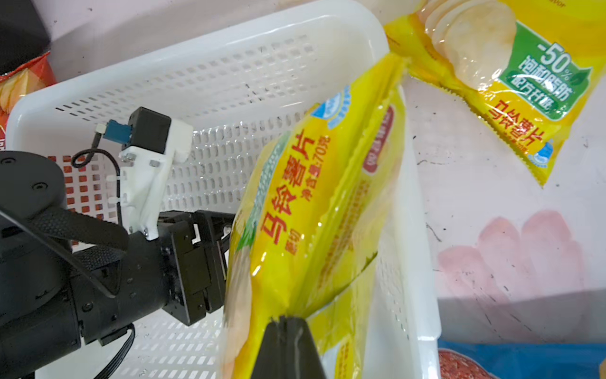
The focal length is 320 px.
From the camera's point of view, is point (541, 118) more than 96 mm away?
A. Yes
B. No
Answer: A
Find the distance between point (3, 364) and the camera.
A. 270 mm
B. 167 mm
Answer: B
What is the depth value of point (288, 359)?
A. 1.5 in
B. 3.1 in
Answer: B
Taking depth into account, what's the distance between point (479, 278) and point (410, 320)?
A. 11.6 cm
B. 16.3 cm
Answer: A
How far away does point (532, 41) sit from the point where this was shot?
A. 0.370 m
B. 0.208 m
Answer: B
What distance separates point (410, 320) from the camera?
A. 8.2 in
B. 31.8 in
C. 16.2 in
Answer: A
